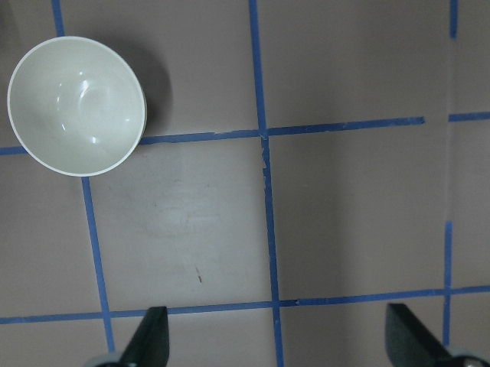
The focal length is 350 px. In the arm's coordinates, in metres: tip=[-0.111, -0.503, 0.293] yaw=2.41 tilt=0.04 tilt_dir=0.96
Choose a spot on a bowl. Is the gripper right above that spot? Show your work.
Bowl: at (77, 105)
Spot straight below the gripper: (256, 191)
Offset right in the picture ≈ -0.224 m
Offset up in the picture ≈ 0.116 m
Picture right, in the arm's axes = (cos(yaw), sin(yaw)) = (cos(2.41), sin(2.41)) = (-0.744, 0.668)
Picture up, in the arm's axes = (-sin(yaw), cos(yaw)) = (-0.668, -0.744)
Move = offset right × picture right + offset up × picture up = -0.224 × (-0.744, 0.668) + 0.116 × (-0.668, -0.744) = (0.089, -0.236) m
Goal = tip + move = (-0.111, -0.503) + (0.089, -0.236) = (-0.022, -0.739) m
Length of the move = √(0.089² + (-0.236)²) = 0.252 m
Lined up (within 0.02 m)? 0.252 ≥ 0.02, so no
